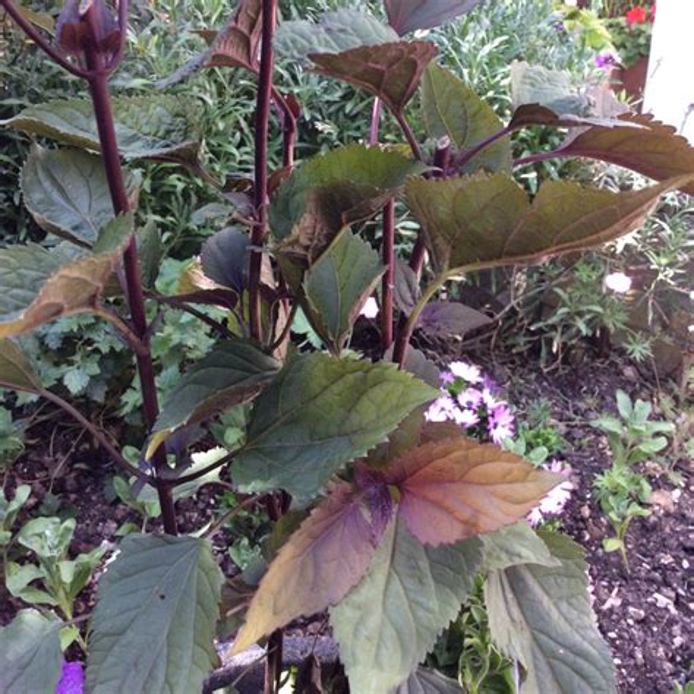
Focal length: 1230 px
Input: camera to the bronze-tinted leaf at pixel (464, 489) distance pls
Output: 676 millimeters.
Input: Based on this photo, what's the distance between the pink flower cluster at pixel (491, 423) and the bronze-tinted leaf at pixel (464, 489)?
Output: 599 millimeters.
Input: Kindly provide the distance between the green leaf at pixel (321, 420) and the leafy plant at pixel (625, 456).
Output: 792 millimeters.
